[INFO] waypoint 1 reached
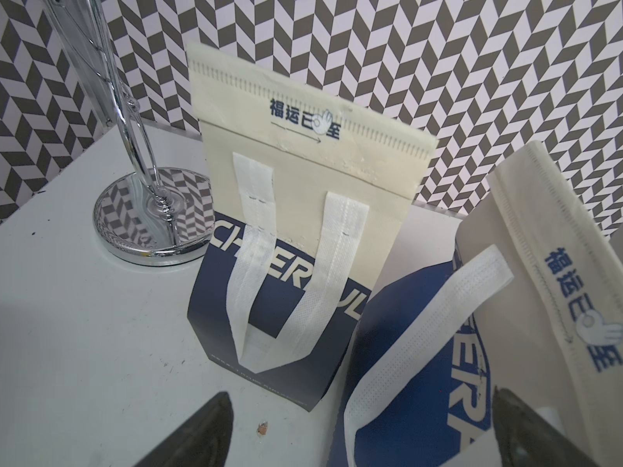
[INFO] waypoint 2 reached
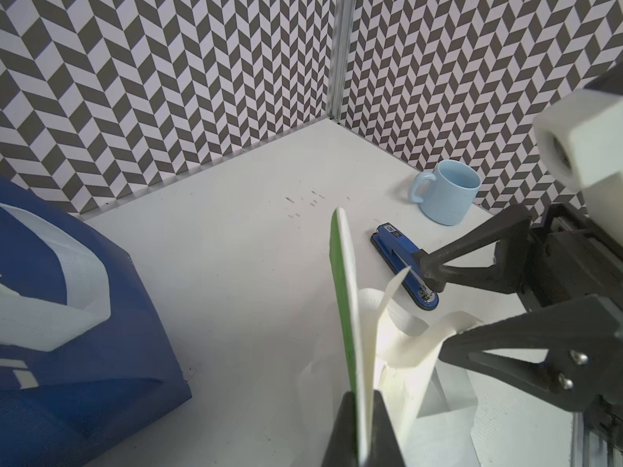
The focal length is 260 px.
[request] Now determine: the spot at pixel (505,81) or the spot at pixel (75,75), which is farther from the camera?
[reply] The spot at pixel (505,81)
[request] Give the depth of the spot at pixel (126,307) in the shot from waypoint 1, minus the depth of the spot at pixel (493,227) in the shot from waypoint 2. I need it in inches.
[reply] 5.8 inches
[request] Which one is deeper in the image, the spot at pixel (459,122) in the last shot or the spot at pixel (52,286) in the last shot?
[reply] The spot at pixel (459,122) in the last shot
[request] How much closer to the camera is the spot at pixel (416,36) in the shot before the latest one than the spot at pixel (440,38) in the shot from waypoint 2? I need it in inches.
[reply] 7.6 inches
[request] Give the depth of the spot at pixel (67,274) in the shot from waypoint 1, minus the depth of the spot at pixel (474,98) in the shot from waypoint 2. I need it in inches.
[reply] -7.9 inches
